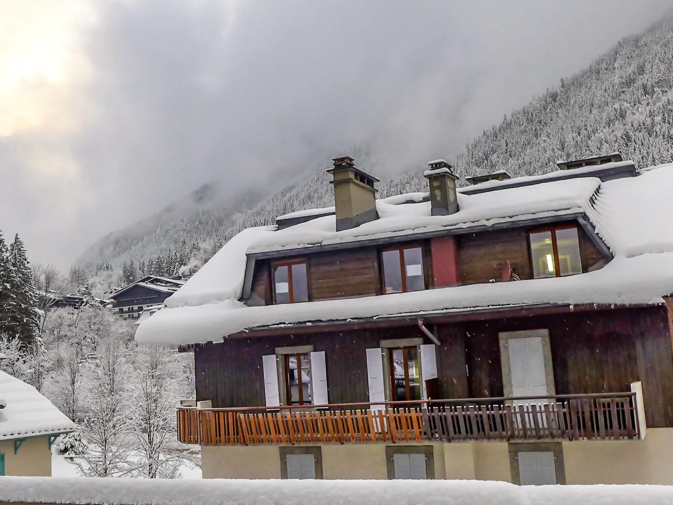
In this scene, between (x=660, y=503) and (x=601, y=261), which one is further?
(x=601, y=261)

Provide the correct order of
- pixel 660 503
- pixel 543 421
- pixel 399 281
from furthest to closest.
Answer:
pixel 399 281 → pixel 543 421 → pixel 660 503

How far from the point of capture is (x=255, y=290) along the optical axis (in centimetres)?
2289

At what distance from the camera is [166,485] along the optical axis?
3266 mm

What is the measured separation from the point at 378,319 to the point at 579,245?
18.9 ft

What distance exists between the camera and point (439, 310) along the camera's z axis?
19440mm

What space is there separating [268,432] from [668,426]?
34.4ft

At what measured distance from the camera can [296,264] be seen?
22723 mm

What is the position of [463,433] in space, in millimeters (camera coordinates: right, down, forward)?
(3205, 4620, 18734)

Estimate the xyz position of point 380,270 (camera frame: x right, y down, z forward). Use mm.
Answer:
(1297, 538, 21738)

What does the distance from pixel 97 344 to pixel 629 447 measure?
5704cm

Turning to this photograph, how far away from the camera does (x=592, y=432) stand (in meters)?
17.9

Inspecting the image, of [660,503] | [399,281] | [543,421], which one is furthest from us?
[399,281]

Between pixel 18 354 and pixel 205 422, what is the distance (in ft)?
158

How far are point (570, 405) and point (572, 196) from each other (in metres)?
5.49

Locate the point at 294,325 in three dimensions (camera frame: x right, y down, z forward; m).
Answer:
(-1.24, 2.14, 20.85)

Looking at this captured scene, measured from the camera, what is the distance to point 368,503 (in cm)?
296

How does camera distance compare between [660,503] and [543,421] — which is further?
[543,421]

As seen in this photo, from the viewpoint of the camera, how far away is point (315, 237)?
2218 centimetres

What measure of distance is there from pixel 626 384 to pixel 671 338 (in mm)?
1695

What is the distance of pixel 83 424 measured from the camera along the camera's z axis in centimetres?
5102

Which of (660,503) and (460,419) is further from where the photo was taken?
(460,419)

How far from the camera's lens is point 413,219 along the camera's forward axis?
21.4 meters
